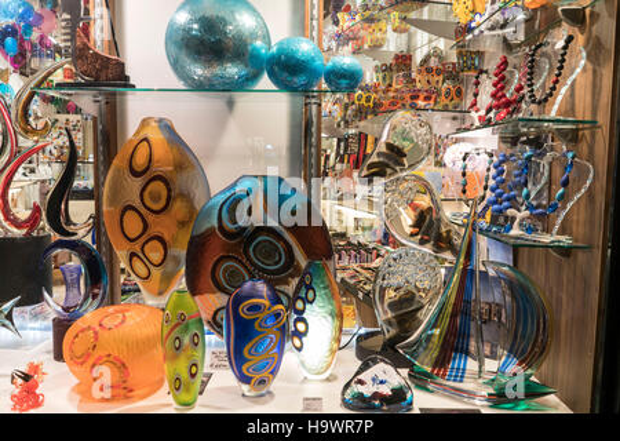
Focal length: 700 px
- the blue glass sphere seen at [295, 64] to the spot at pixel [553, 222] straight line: 0.68 m
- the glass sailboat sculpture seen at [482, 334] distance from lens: 1.57 m
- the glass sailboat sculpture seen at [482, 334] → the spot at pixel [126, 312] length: 0.80 m
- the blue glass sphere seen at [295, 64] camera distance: 1.60 m
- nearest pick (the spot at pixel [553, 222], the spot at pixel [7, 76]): the spot at pixel [553, 222]
